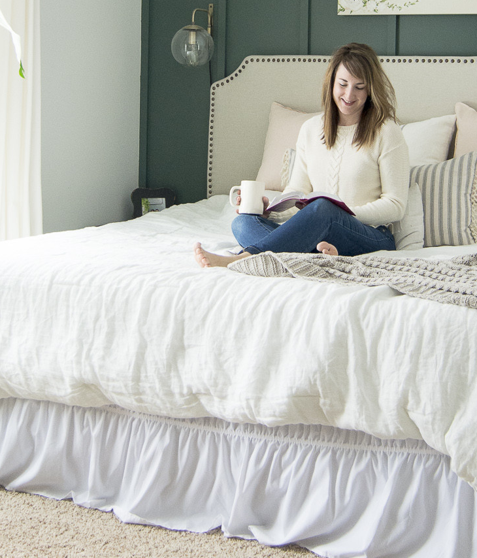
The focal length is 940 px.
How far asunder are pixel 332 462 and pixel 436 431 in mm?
310

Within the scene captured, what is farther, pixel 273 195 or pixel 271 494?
pixel 273 195

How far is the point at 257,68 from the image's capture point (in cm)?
433

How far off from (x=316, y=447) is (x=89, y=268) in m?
0.75

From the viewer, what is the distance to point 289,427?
229 centimetres

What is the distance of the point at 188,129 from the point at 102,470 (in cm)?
244

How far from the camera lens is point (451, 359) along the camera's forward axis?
2.03m

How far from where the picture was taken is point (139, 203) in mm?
4596

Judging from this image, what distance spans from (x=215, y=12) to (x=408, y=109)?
1.10 metres

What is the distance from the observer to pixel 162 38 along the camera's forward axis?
459 centimetres

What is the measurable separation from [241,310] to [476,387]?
1.89 ft

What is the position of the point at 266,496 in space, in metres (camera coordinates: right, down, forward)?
(0.07, 0.52, 2.34)

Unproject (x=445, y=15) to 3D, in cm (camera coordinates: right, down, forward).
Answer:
(90, -115, 402)

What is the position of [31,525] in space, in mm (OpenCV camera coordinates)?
(-514, 604, 2401)

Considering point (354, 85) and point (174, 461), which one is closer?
point (174, 461)

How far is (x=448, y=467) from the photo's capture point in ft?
7.01

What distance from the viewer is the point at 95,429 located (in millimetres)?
2508

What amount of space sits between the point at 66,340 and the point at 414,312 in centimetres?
89

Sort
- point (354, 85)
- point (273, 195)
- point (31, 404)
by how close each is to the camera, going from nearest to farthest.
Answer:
1. point (31, 404)
2. point (354, 85)
3. point (273, 195)

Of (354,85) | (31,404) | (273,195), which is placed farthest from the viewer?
(273,195)

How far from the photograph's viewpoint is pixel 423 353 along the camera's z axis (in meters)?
2.06

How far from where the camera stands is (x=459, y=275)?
2.36 m
